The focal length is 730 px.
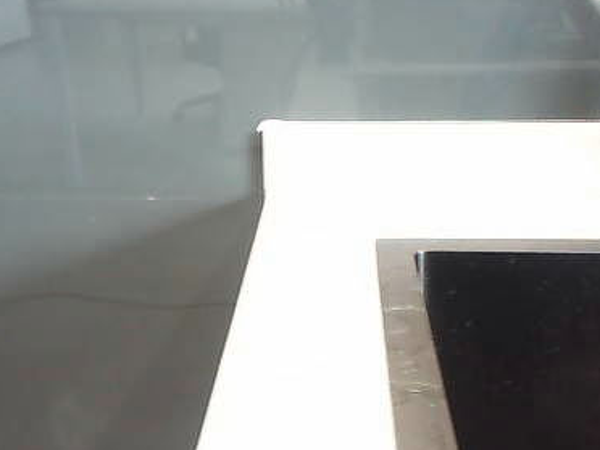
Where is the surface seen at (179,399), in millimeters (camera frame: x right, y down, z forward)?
(-121, 175, 722)

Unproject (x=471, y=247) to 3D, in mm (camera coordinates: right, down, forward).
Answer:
(116, 15, 495)

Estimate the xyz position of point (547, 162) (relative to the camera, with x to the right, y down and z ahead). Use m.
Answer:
(0.199, -0.050, 0.599)

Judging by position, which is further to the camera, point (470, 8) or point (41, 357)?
point (41, 357)

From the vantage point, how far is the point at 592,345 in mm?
506

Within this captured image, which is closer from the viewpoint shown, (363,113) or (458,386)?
(458,386)

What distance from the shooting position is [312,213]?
1.920 feet

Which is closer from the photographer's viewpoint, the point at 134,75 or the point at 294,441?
the point at 294,441

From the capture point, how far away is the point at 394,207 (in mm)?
602

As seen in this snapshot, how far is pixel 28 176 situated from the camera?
0.648m

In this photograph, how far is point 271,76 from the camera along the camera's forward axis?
607 millimetres

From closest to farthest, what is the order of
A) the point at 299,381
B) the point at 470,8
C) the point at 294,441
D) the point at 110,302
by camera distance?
the point at 294,441 → the point at 299,381 → the point at 470,8 → the point at 110,302

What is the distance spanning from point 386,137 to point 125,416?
388 millimetres

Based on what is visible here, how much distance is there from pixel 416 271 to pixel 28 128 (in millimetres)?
365

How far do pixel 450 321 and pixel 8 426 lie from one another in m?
0.493

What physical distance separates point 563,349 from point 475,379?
2.52 inches

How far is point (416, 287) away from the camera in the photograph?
441 mm

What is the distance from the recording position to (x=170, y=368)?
71.0cm

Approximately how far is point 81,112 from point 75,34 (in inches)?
2.45

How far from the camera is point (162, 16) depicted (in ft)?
1.950

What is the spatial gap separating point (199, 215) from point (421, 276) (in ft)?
0.771

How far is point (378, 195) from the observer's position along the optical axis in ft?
2.028

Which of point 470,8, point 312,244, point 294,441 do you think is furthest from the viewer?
point 470,8
